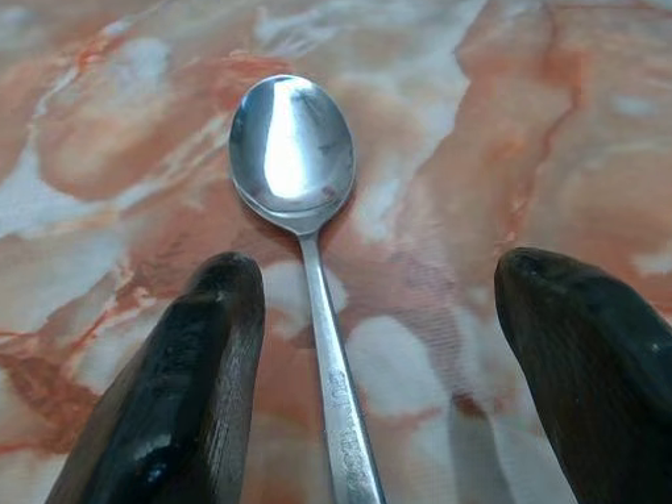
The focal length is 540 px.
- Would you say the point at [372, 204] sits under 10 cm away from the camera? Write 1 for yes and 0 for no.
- 0
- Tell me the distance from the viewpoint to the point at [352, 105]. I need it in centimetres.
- 17.9 cm
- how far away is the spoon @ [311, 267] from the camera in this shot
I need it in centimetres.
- 13.8 cm
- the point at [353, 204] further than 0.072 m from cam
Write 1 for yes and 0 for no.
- 1
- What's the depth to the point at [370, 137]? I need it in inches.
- 6.7 in
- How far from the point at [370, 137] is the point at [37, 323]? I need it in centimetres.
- 11.0 cm
